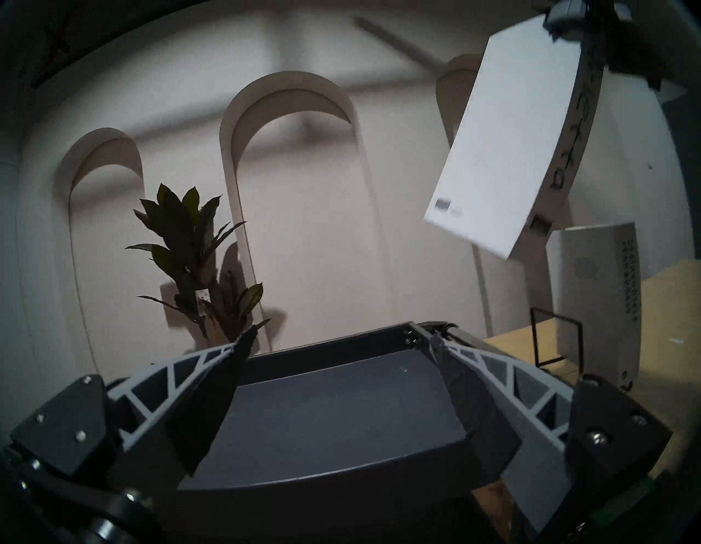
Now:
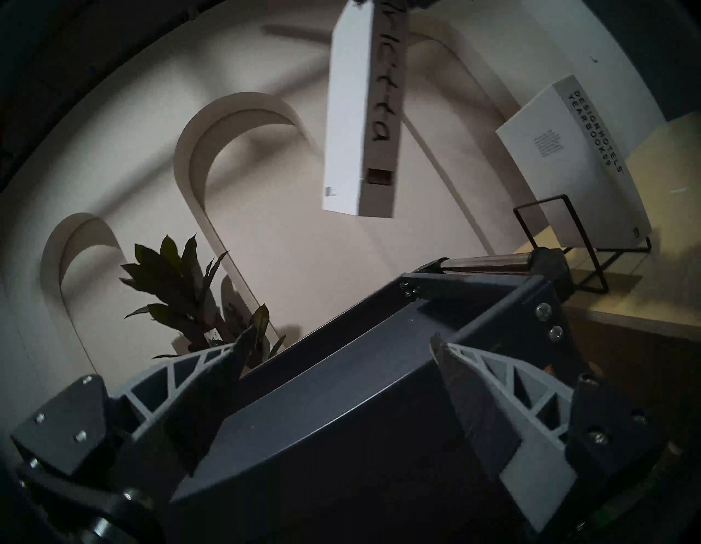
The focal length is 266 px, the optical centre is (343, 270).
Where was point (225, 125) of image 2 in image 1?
[284, 98]
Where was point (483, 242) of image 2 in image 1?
[483, 297]
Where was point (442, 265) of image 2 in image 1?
[448, 329]
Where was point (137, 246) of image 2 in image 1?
[162, 186]
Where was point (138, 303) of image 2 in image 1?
[143, 238]
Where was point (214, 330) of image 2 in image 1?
[206, 290]
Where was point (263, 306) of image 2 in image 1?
[259, 285]
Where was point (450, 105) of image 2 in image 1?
hidden
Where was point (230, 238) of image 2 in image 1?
[250, 209]
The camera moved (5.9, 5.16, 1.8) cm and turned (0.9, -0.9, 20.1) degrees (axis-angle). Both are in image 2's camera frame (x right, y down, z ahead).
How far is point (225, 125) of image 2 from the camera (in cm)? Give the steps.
In image 1: (284, 98)
Lens distortion: too large to triangulate
Depth by eye ≈ 161.6 cm
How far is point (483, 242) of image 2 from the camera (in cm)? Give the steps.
In image 1: (483, 297)
Lens distortion: small
Without the rotation = (483, 297) rotated by (-0.9, 0.9, -20.1) degrees = (490, 250)
Shift in y = 250 − 242 = 8 px, too small to triangulate
Depth by eye ≈ 165.5 cm
